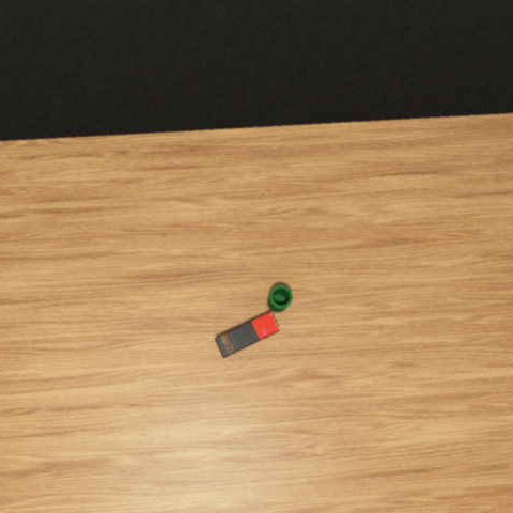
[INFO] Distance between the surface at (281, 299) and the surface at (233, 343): 10.1 cm
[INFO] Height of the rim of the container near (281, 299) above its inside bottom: 4.4 cm
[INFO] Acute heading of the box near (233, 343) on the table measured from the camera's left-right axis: 26 deg
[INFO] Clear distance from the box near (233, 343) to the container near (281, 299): 0.7 cm
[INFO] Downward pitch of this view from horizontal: 75 deg
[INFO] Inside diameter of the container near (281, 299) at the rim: 2.4 cm
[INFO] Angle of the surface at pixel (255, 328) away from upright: 90 deg
